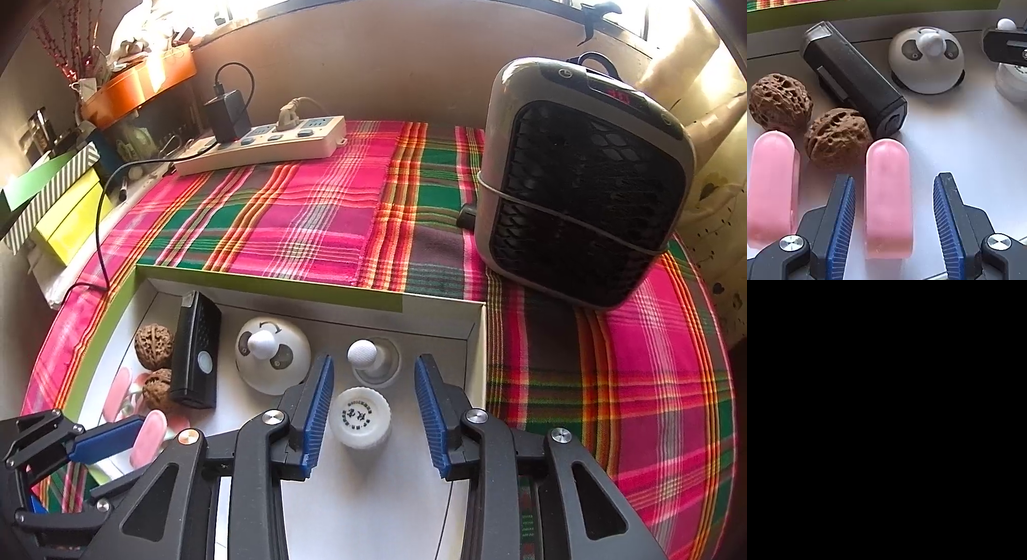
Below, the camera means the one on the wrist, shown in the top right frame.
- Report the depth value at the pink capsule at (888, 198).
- 11.4 centimeters
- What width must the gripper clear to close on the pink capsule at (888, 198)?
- 1.8 centimeters
